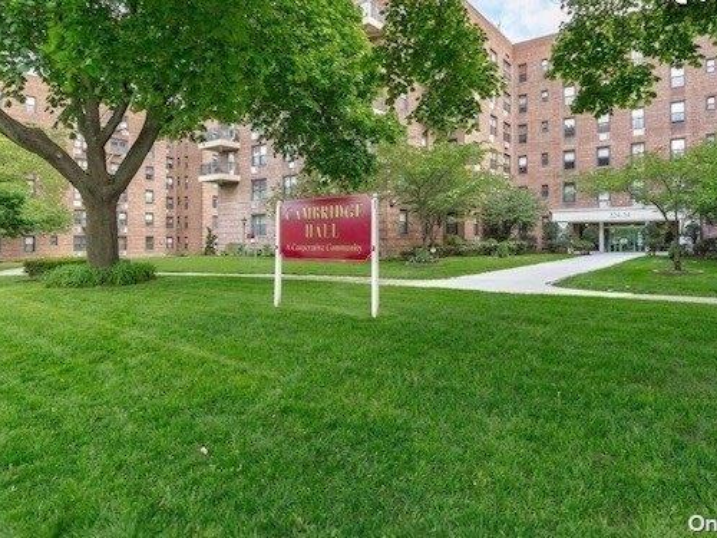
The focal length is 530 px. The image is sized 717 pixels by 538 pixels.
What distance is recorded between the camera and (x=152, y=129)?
13.8 meters

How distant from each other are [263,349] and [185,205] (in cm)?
6714

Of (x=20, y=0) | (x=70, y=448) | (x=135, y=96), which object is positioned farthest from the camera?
(x=135, y=96)

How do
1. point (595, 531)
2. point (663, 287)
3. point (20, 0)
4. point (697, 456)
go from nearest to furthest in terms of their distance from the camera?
point (595, 531) → point (697, 456) → point (20, 0) → point (663, 287)

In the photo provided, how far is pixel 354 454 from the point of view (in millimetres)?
3680

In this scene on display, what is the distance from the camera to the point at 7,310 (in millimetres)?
9887

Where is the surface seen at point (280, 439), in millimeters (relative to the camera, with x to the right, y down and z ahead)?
(-578, 1268, 3965)

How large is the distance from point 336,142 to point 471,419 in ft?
40.4

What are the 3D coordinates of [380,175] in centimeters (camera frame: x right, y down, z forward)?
(108, -448, 2545)

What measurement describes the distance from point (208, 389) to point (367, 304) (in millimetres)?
5096

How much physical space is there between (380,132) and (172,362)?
11595 millimetres

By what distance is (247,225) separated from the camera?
40915 mm

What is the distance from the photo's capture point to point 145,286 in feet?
43.4

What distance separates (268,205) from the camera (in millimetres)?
34076

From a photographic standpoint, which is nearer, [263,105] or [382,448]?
[382,448]

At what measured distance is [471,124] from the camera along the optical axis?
9696 mm

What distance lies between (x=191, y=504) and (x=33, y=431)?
6.52ft

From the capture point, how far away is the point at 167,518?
3008 millimetres

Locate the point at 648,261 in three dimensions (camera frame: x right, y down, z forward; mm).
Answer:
(14678, -363, 26183)

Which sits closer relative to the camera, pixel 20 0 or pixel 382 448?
pixel 382 448

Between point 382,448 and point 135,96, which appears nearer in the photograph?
point 382,448

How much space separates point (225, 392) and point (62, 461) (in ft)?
4.86

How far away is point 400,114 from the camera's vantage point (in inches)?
1357
